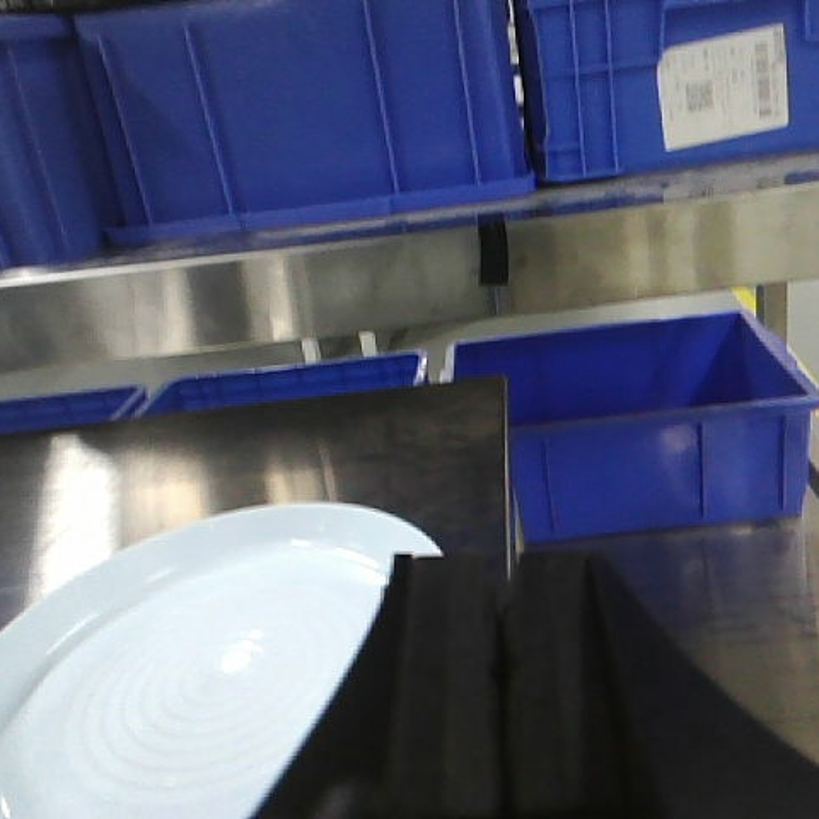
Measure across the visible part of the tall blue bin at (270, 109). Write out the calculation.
Real size: about 33.1 cm
Opposite edges: (104, 128), (513, 82)
Size in pixels = sqrt((513 - 104)^2 + (128 - 82)^2) = 412 px
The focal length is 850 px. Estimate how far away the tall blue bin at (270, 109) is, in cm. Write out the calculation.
Distance from the camera = focal length * real size / size in pixels = 850 * 33.1 / 412 = 68.3 cm
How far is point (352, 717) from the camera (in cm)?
8.5
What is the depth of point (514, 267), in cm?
52.9
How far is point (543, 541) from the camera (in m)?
1.152
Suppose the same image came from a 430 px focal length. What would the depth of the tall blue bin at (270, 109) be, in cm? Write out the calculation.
Distance from the camera = focal length * real size / size in pixels = 430 * 33.1 / 412 = 34.5 cm
